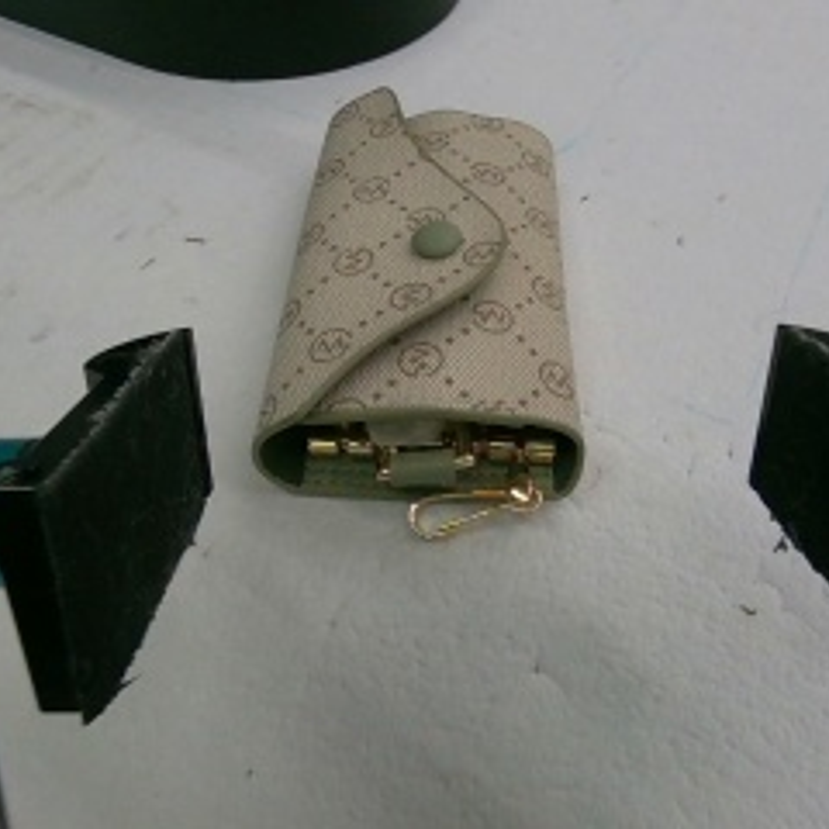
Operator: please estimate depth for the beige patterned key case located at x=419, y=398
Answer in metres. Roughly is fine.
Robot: 0.14 m
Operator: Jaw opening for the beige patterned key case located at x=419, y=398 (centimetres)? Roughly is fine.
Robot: 6 cm
